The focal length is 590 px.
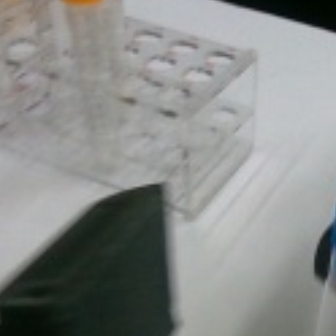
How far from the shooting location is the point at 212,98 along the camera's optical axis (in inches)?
12.52

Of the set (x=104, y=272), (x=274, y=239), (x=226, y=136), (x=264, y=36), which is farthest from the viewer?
(x=264, y=36)

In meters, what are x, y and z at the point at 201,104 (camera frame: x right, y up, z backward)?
(0.018, 0.033, -0.312)

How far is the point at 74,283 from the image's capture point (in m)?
0.074

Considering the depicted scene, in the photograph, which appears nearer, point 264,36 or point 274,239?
point 274,239

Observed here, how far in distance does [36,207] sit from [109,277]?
28.9 cm

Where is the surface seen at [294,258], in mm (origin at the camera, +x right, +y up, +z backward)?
(67, -49, -314)

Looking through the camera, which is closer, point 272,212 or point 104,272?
point 104,272

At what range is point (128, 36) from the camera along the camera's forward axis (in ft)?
1.217

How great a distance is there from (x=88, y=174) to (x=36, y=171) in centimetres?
3.2

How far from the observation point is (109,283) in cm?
7.8

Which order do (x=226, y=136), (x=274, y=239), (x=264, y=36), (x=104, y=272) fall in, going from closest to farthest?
(x=104, y=272) < (x=274, y=239) < (x=226, y=136) < (x=264, y=36)

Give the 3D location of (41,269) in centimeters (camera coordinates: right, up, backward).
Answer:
(-1.5, -1.2, -7.7)

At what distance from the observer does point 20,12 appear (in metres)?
0.391

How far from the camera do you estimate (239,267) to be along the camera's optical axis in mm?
312

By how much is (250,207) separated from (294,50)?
0.208 meters

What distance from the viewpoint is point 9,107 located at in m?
0.378

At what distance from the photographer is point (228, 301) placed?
0.294 metres

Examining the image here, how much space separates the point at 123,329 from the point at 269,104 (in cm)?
37.2

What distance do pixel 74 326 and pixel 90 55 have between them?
27.6 cm

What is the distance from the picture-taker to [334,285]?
150mm

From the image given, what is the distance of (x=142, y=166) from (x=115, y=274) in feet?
0.895
